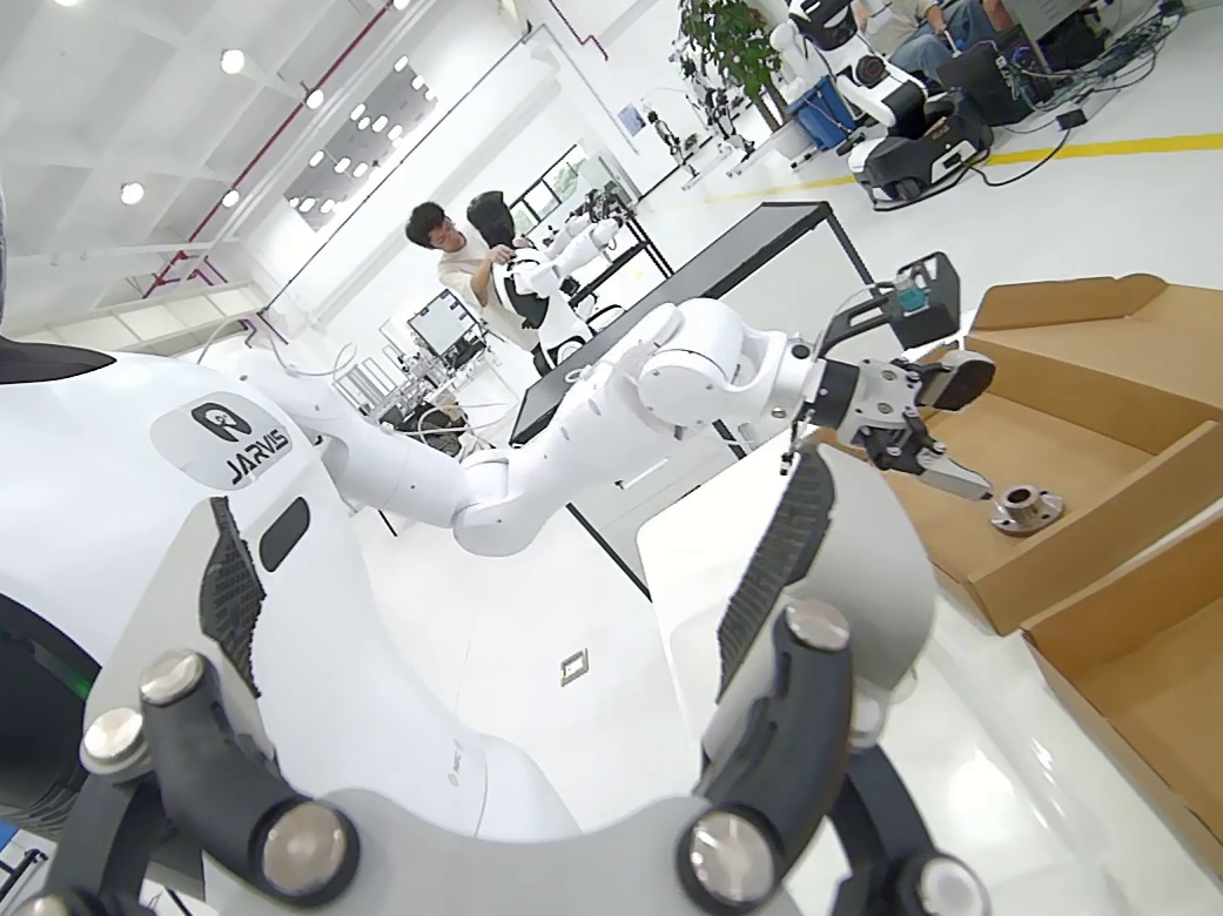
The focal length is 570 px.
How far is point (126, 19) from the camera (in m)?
3.381
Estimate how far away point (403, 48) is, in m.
5.289
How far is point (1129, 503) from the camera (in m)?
0.383
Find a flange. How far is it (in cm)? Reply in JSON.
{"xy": [1023, 510], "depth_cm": 47.5}
